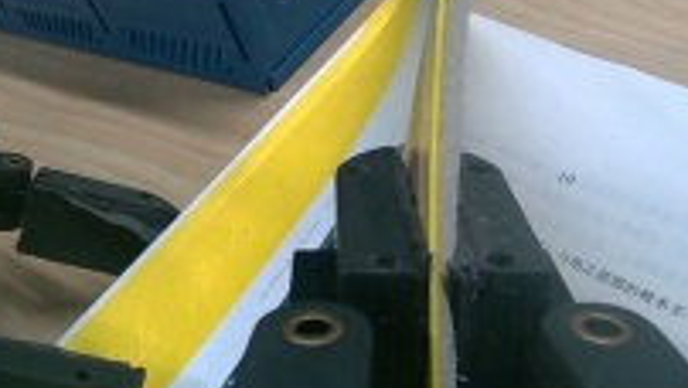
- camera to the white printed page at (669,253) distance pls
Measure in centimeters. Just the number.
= 16.9
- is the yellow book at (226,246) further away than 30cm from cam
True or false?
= false
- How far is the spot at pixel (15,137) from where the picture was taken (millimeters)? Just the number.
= 301
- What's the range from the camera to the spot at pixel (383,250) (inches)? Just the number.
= 3.2
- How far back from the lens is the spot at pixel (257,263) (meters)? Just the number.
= 0.183
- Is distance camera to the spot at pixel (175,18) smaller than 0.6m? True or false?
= true
